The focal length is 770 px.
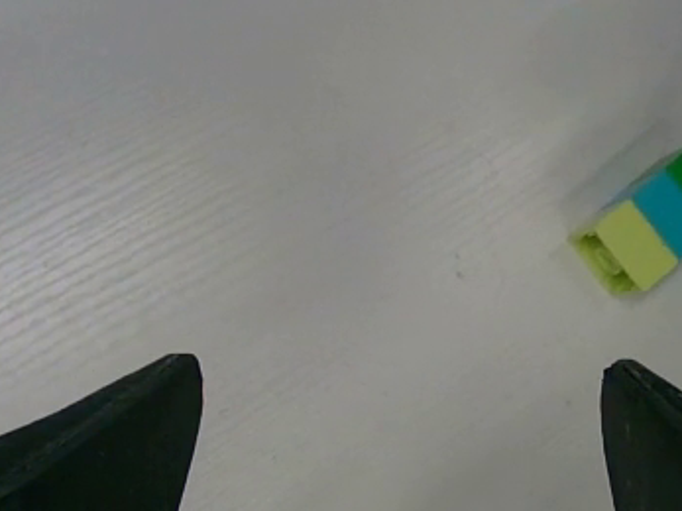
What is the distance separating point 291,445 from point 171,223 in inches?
3.77

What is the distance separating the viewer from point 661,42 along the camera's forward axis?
32.5cm

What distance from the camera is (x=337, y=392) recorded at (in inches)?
11.66

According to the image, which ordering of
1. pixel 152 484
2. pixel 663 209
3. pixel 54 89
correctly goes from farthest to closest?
1. pixel 54 89
2. pixel 663 209
3. pixel 152 484

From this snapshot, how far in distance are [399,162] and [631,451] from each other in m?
0.204

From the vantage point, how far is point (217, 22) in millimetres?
311

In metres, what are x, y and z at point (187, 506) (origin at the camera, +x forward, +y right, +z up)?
(0.287, -0.056, -0.093)

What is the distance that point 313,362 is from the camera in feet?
0.974

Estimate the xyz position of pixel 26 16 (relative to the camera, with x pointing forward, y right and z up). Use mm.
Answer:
(306, -118, 90)

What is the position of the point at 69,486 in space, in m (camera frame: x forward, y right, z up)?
(0.099, -0.034, -0.029)

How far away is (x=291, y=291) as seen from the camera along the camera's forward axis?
0.300 metres

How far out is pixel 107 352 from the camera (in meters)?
0.292

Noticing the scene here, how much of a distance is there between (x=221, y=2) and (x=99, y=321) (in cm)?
13.2

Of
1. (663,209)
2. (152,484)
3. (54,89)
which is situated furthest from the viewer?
(54,89)

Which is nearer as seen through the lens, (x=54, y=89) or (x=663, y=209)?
(x=663, y=209)

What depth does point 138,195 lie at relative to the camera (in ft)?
0.985

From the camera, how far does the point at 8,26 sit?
1.000 feet

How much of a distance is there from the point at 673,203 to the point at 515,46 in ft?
0.309

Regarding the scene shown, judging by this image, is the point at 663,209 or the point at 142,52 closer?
the point at 663,209

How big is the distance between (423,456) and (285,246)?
0.320ft

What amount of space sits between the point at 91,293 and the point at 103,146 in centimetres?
5.6

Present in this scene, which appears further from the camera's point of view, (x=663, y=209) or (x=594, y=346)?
(x=594, y=346)

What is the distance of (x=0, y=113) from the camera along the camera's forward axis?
0.301 m
